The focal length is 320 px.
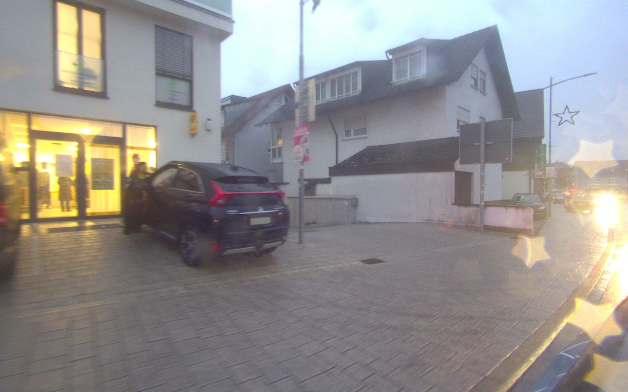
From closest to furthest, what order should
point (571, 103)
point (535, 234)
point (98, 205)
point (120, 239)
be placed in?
point (120, 239)
point (98, 205)
point (535, 234)
point (571, 103)

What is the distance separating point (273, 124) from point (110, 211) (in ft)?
58.9

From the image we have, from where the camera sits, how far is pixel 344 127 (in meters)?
21.1

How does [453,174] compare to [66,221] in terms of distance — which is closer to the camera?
[66,221]

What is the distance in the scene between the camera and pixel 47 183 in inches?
338

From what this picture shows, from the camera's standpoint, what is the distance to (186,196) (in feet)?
18.3

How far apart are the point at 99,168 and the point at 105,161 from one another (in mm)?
250

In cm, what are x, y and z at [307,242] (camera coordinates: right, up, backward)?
(-6, -118, -795)

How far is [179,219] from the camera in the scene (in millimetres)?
5545

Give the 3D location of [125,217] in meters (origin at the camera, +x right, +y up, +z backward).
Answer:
(-3.33, -0.43, -5.86)

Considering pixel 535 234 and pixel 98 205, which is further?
pixel 535 234

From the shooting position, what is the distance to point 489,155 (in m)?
11.9

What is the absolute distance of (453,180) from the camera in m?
13.1

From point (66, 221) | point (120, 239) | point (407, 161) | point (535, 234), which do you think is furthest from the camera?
point (407, 161)

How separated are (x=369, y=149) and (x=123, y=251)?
49.3ft

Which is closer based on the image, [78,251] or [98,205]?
[78,251]

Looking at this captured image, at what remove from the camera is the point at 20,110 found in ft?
26.9

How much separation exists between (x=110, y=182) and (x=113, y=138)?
124cm

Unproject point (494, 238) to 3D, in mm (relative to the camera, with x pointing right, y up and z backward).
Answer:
(5707, -1385, -10053)

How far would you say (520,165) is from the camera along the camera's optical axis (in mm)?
29598

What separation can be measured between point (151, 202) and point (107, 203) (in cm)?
392

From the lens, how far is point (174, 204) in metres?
6.04

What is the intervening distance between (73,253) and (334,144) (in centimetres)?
1766
